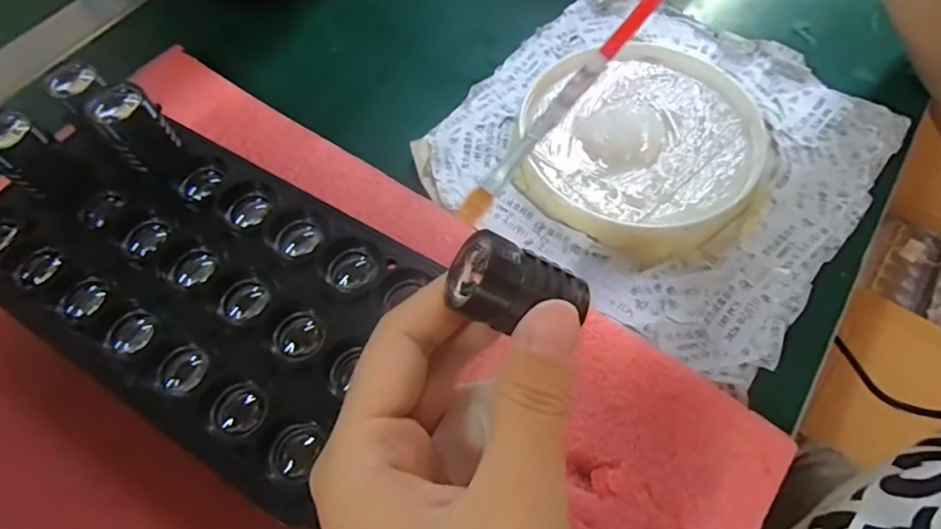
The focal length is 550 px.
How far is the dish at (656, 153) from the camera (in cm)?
27.8
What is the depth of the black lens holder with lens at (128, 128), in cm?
22.2
